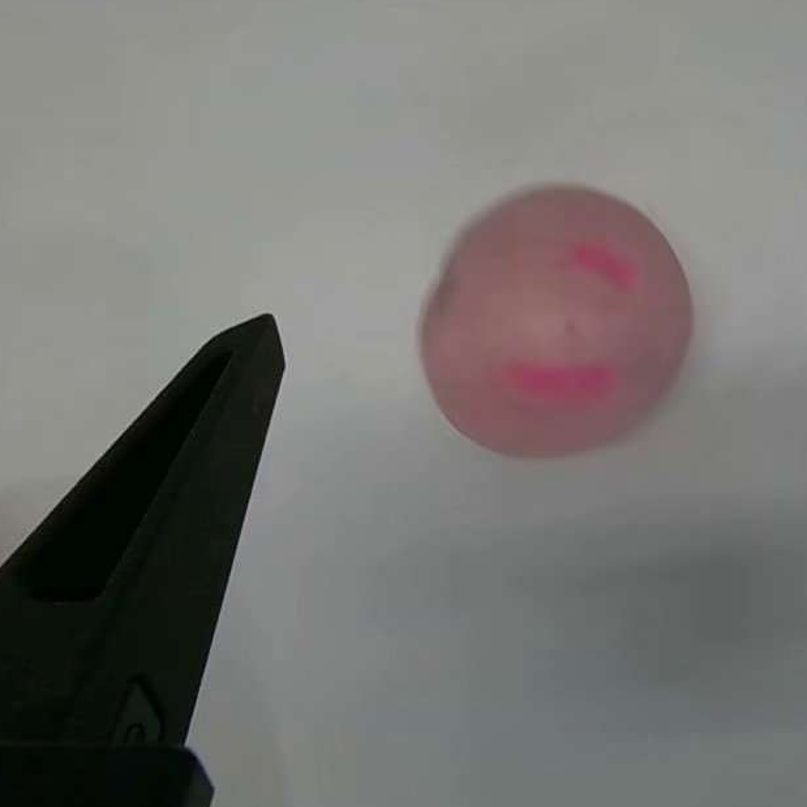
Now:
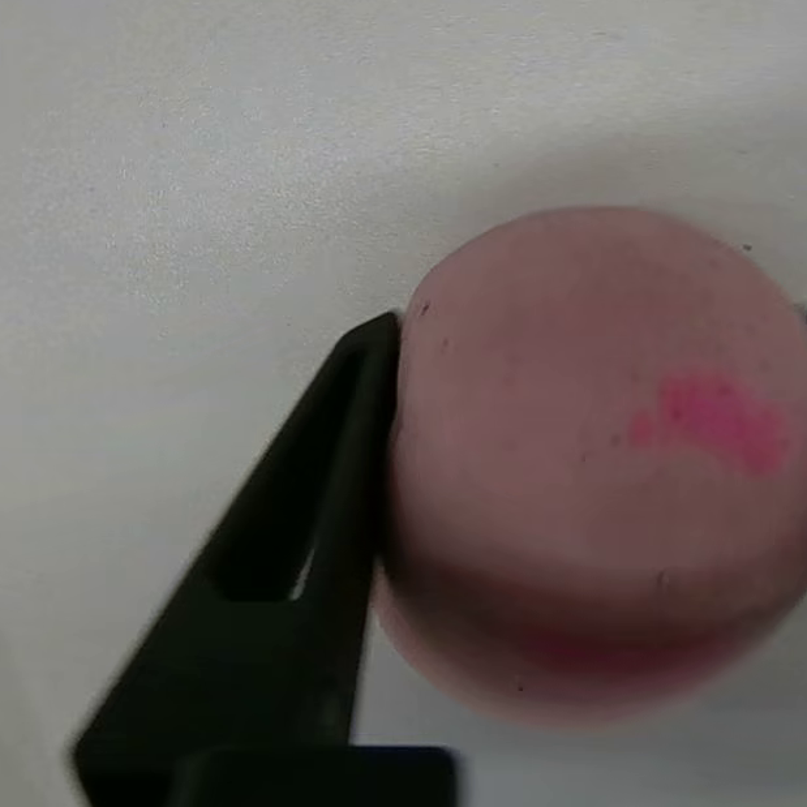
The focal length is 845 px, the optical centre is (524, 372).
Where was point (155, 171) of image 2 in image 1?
[301, 196]
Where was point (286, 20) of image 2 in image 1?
[380, 109]
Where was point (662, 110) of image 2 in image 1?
[602, 154]
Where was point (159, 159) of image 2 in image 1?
[304, 189]
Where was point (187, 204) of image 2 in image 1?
[318, 215]
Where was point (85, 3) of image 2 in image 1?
[267, 103]
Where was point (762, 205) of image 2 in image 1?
[665, 209]
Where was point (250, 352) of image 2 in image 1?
[352, 304]
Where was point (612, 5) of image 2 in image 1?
[570, 95]
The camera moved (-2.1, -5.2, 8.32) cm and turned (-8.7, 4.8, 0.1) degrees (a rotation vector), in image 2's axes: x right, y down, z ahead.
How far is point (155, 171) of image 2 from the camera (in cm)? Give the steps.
Match in image 1: (301, 196)
Lens distortion: small
With the camera's turn undone = (301, 196) rotated by (8.7, -4.8, -0.1) degrees = (211, 50)
Shift in y = 50 - 171 = -121 px
Pixels from centre = 50 - 372 = -322 px
Depth = (focal length * move down - pixels from centre * move ahead) / shift = (845 * (-5.2) - (-322) * 8.32) / (-121) = (-4394 - (-2679.04)) / (-121) = -1714.96 / (-121) = 14.2 cm
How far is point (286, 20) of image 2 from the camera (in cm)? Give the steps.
Match in image 1: (380, 109)
Lens distortion: small
With the camera's turn undone = (380, 109) rotated by (8.7, -4.8, -0.1) degrees = (294, -46)
Shift in y = -46 - 20 = -66 px
Pixels from centre = -46 - 372 = -418 px
Depth = (focal length * move down - pixels from centre * move ahead) / shift = (845 * (-5.2) - (-418) * 8.32) / (-66) = (-4394 - (-3477.76)) / (-66) = -916.24 / (-66) = 13.9 cm
